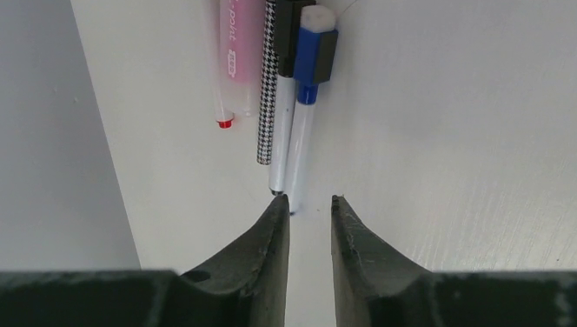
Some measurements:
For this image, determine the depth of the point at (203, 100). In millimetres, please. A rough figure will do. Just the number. 233
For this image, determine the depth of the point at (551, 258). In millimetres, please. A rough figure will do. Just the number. 137
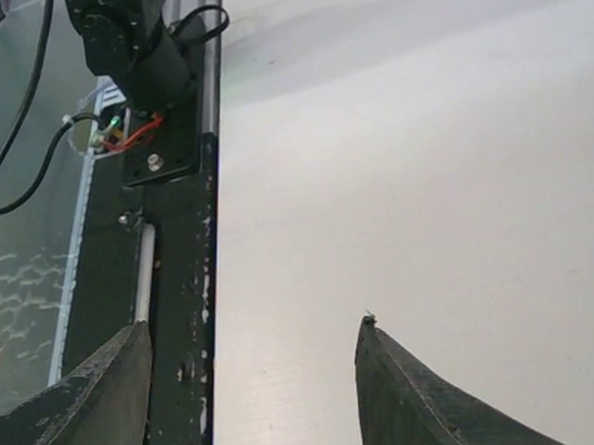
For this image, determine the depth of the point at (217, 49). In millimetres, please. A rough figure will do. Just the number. 614
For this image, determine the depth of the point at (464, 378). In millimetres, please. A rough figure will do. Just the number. 367
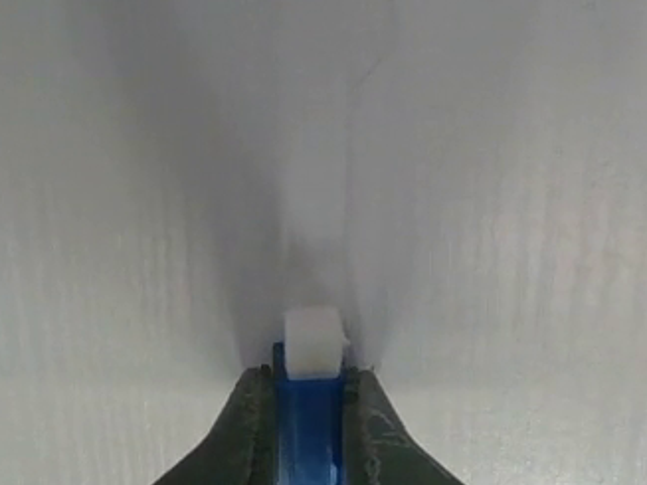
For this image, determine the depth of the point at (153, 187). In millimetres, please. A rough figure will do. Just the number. 137
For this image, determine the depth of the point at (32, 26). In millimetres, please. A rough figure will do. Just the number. 127
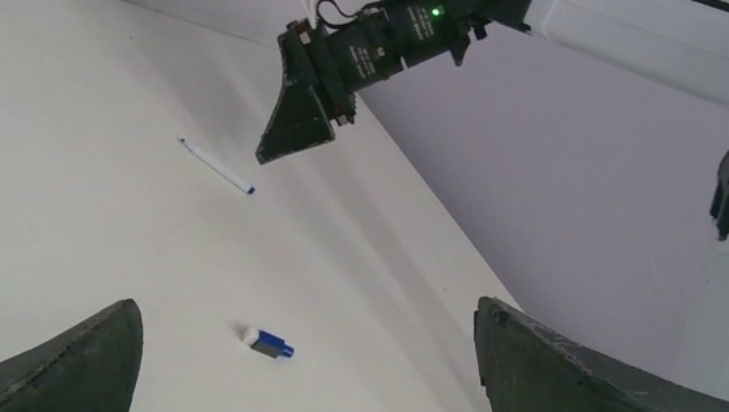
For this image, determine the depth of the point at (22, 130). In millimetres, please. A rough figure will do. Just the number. 411
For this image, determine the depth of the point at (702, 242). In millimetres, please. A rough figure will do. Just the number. 757
